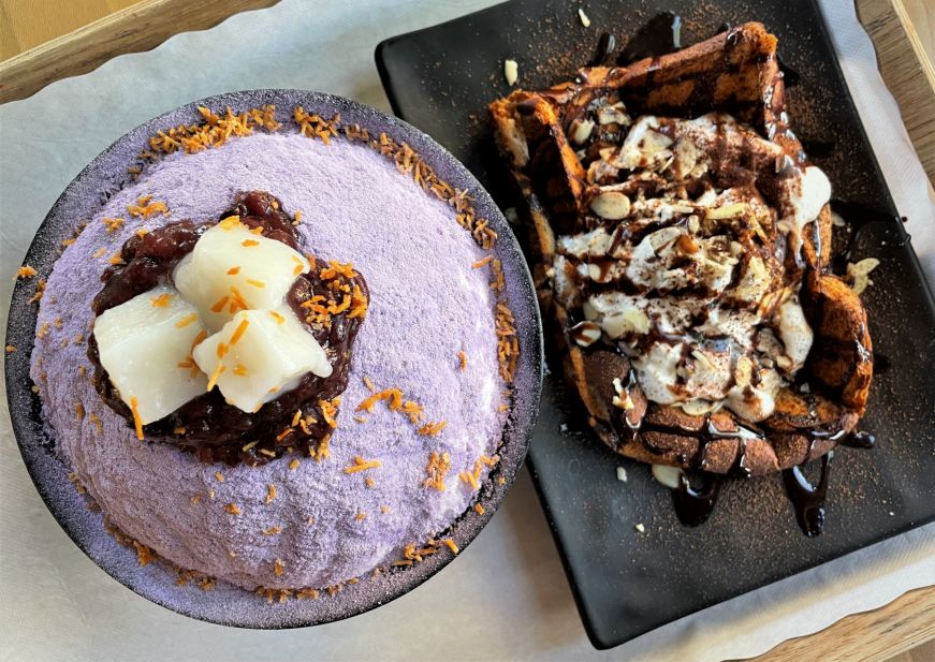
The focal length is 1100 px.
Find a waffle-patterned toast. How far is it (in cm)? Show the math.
Location: (689, 258)
Endpoints: (612, 68), (776, 470)
Size in pixels = √((776 − 612)² + (470 − 68)²) = 434 px
Real size ≈ 16.8 cm
Distance from the camera = focal length × real size ÷ size in pixels = 1100 × 16.8 ÷ 434 = 42.6 cm
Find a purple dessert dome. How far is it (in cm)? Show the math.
Location: (383, 353)
Endpoints: (151, 546), (441, 202)
Size in pixels = √((441 − 151)² + (546 − 202)²) = 450 px
Real size ≈ 14.3 cm
Distance from the camera = focal length × real size ÷ size in pixels = 1100 × 14.3 ÷ 450 = 35.0 cm
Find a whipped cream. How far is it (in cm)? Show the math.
Location: (697, 261)
Endpoints: (675, 119), (716, 409)
Size in pixels = √((716 − 675)² + (409 − 119)²) = 293 px
Real size ≈ 11.2 cm
Distance from the camera = focal length × real size ÷ size in pixels = 1100 × 11.2 ÷ 293 = 42.0 cm
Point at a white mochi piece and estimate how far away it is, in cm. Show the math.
Location: (151, 352)
Endpoints: (143, 294), (161, 417)
Size in pixels = √((161 − 143)² + (417 − 294)²) = 124 px
Real size ≈ 3.4 cm
Distance from the camera = focal length × real size ÷ size in pixels = 1100 × 3.4 ÷ 124 = 30.2 cm
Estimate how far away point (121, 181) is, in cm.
36.8
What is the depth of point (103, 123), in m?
0.44
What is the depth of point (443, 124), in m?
0.43
